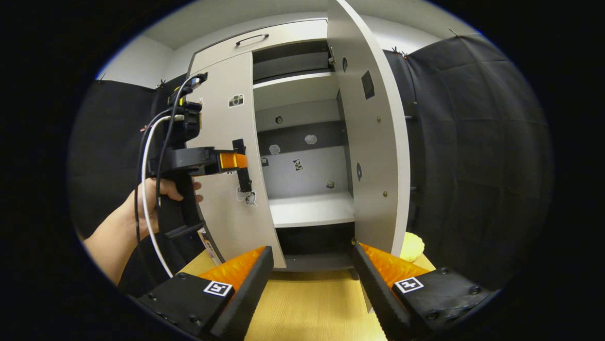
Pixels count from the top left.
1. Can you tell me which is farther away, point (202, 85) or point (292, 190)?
point (292, 190)
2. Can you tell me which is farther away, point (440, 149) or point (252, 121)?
point (440, 149)
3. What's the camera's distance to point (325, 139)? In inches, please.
22.5 in
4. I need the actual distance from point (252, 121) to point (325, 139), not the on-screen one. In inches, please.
12.3 in
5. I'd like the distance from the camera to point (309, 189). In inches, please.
23.9 in
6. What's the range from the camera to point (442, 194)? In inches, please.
24.6 in
